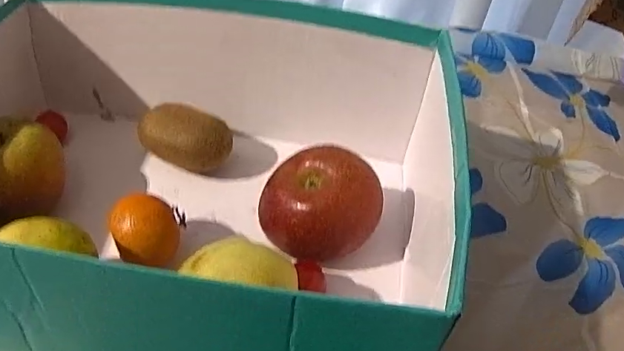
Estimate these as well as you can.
Left/right direction to push the red apple at <322, 201> to the teal box at <155, 311>: left.
direction to move the brownish-green apple at <10, 166> to reach the red apple at <322, 201>, left or right: right
In terms of distance from the viewer, the teal box at <155, 311> is, compared with the kiwi, closer.
